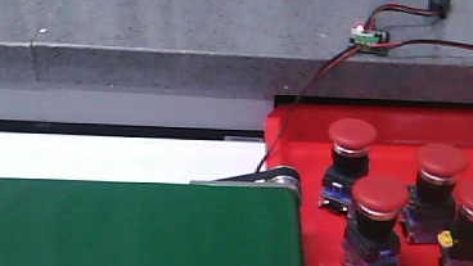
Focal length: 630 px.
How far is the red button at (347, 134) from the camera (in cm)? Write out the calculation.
Actual span ≈ 3.6 cm
Edges: (328, 134), (375, 134)
Span in pixels = 375 − 328 = 47 px
Depth = focal length × actual span / span in pixels = 630 × 3.6 / 47 = 48.3 cm
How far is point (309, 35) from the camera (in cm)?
59.5
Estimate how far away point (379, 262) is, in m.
0.45
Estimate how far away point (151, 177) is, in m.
0.57
